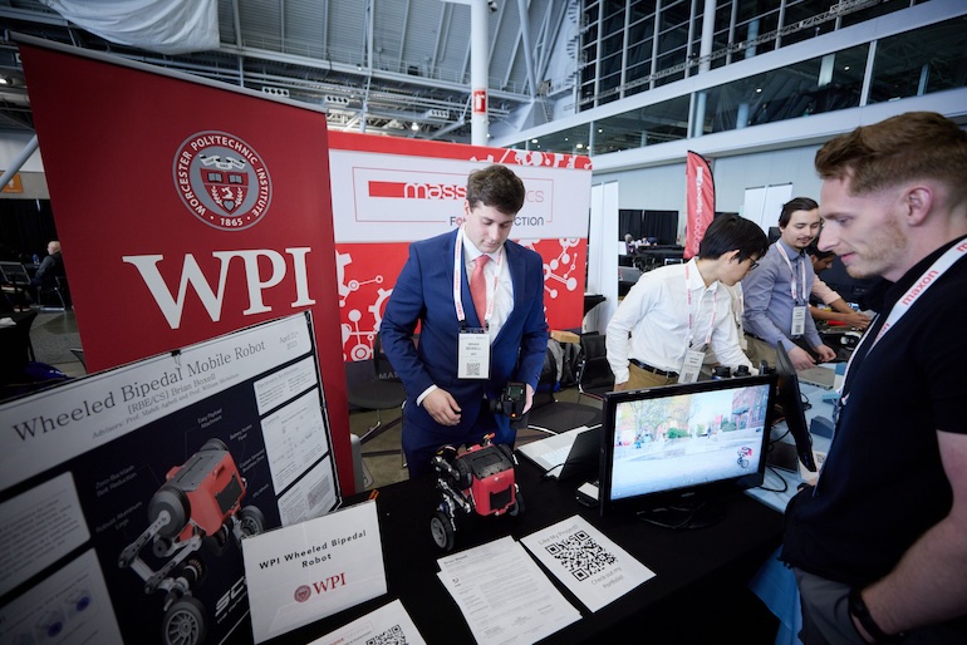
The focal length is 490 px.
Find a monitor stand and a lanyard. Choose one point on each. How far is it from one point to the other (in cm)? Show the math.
Monitor stand: pixel (683, 512), depth ≈ 127.4 cm
Lanyard: pixel (461, 272), depth ≈ 158.3 cm
Difference in the image plane ≈ 88.8 cm
Depth difference = 158.3 - 127.4 = 30.9 cm
Distance = sqrt(difference in the image plane^2 + depth difference^2) = sqrt(88.8^2 + 30.9^2) = 94.0 cm
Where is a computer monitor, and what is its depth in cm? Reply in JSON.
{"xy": [683, 448], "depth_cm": 122.4}
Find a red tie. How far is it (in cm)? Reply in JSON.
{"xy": [479, 286], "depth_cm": 163.3}
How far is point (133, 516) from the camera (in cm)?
79.5
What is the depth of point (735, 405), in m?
1.241
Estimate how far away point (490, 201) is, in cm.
146.7
